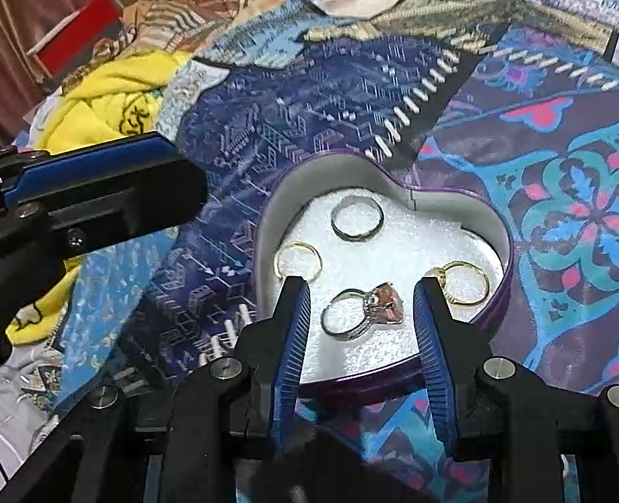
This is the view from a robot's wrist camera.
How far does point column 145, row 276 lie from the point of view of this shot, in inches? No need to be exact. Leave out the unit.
12
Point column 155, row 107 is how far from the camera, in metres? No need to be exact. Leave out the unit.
0.43
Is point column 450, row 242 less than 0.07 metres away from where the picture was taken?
no
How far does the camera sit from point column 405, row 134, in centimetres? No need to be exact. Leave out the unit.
20
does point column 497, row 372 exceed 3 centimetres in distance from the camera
yes
